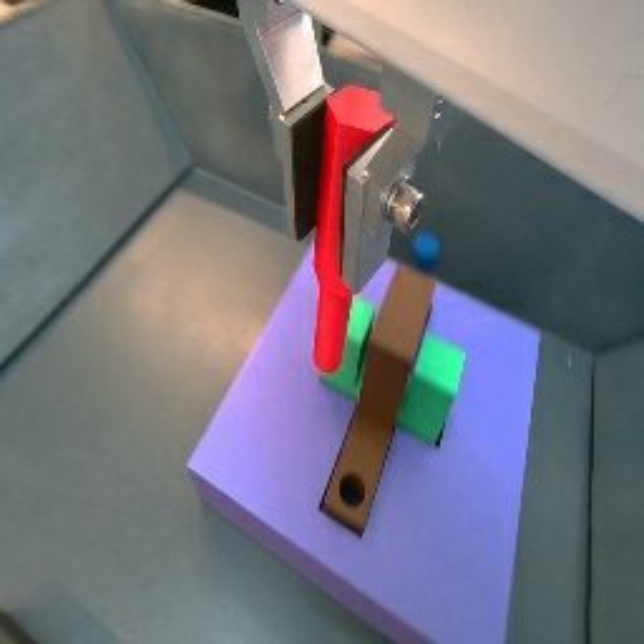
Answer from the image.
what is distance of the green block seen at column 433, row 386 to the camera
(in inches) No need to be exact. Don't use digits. Eleven inches
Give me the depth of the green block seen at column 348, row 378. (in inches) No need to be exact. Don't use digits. Twelve inches
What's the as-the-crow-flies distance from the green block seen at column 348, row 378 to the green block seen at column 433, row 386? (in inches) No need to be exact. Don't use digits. Three inches
